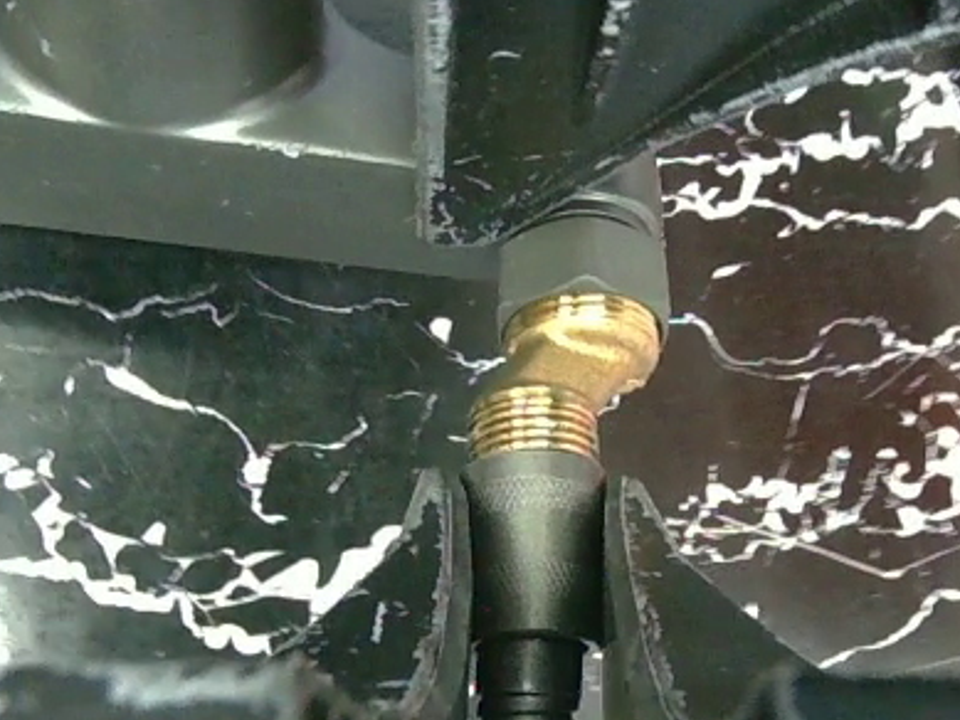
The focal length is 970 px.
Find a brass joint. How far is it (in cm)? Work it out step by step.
Location: (581, 348)
Edge pixels: (494, 376), (647, 376)
Apparent size = 647 - 494 = 153 px
True size: about 2.5 cm
Distance from the camera = focal length * true size / apparent size = 970 * 2.5 / 153 = 15.8 cm
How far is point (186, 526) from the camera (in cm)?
21.4
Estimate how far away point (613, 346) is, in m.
0.148
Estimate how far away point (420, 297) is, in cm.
24.5
